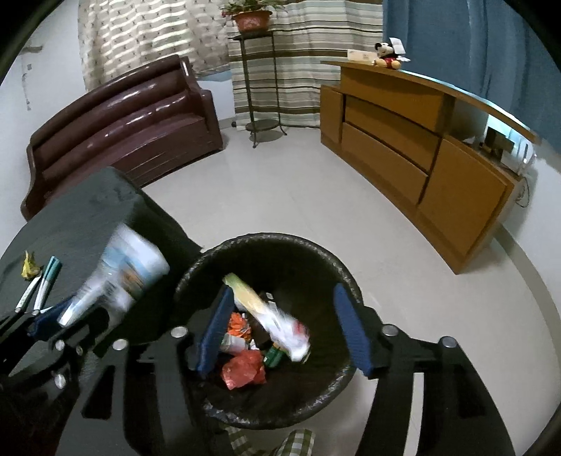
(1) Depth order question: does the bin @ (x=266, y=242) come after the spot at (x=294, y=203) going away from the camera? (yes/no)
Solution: no
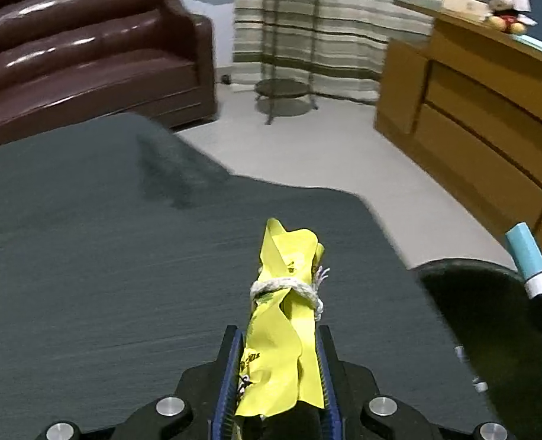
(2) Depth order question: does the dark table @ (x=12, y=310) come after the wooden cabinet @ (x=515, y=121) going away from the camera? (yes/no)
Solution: no
